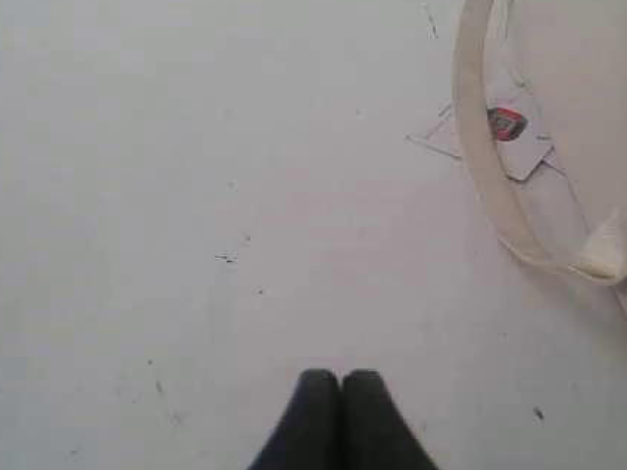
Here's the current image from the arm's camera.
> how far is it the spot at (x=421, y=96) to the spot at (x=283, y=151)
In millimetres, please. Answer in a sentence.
The vector from the spot at (x=421, y=96) to the spot at (x=283, y=151) has a length of 86 mm.
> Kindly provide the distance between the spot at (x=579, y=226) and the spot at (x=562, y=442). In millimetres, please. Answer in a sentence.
A straight line from the spot at (x=579, y=226) to the spot at (x=562, y=442) would be 108 mm long.
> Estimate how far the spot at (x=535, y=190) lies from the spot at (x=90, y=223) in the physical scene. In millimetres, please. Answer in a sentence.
The vector from the spot at (x=90, y=223) to the spot at (x=535, y=190) has a length of 208 mm.
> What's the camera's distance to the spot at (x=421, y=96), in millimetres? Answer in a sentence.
The spot at (x=421, y=96) lies at roughly 398 mm from the camera.
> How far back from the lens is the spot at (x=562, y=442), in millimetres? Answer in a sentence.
Relative to the camera, the spot at (x=562, y=442) sits at a depth of 243 mm.
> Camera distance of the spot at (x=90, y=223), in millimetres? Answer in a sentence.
The camera sees the spot at (x=90, y=223) at a depth of 343 mm.
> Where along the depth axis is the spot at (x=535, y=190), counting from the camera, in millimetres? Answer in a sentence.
The z-distance from the camera to the spot at (x=535, y=190) is 335 mm.
